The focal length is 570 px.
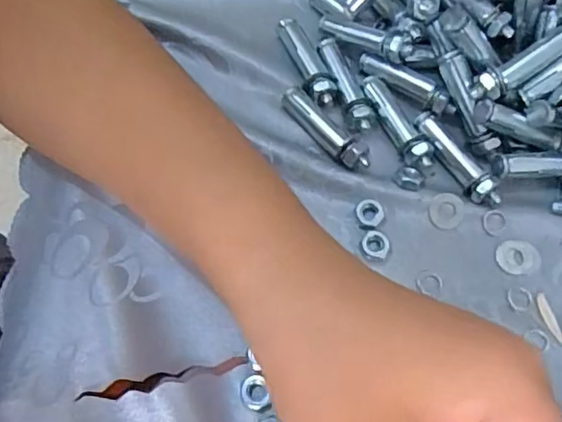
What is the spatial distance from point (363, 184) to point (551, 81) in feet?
0.319

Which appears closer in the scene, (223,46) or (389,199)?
(389,199)

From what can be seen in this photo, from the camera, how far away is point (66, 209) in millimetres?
269

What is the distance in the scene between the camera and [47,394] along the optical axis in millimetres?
235

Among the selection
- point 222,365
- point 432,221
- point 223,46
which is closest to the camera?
point 222,365

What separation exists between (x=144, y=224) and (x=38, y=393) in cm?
8.3

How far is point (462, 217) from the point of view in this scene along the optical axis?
0.880 ft

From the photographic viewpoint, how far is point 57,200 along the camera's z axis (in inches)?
10.78

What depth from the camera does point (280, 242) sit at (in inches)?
7.05

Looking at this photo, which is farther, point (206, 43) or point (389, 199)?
point (206, 43)

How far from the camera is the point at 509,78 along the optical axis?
262 millimetres

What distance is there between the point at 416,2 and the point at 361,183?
0.094m

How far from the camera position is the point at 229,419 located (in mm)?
230

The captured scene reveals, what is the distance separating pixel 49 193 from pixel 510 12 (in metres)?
0.239

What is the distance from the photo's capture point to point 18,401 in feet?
0.773

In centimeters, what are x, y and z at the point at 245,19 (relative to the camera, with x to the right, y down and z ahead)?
(-1.9, -10.3, 30.8)

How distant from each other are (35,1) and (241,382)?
0.179 metres

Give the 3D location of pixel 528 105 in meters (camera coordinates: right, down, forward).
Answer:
(0.116, -0.050, 0.268)

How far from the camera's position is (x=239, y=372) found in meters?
0.239

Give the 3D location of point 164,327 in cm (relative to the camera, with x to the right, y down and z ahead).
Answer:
(-5.0, 5.0, 24.5)

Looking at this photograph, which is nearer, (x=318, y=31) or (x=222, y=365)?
(x=222, y=365)

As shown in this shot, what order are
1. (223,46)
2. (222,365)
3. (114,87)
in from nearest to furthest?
(114,87)
(222,365)
(223,46)

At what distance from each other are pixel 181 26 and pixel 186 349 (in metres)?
0.167
